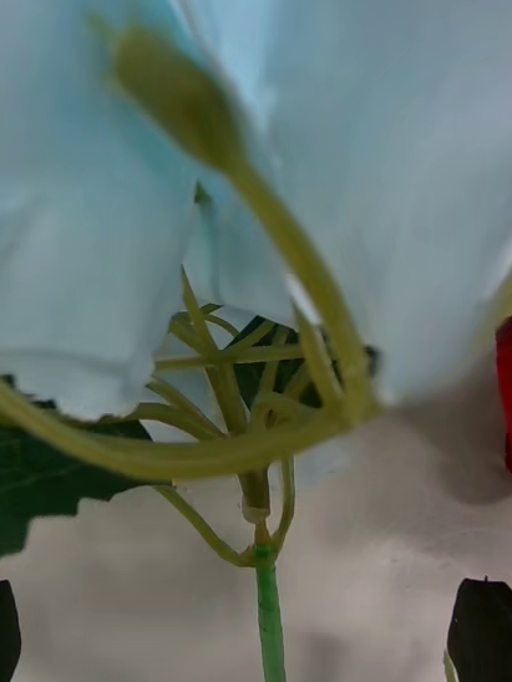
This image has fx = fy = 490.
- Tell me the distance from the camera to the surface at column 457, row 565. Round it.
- 15 cm.
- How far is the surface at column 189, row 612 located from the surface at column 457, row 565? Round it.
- 8 cm.
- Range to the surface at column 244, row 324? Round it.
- 13 cm.
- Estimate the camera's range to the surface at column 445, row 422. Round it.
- 14 cm.
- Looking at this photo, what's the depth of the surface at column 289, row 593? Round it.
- 14 cm.
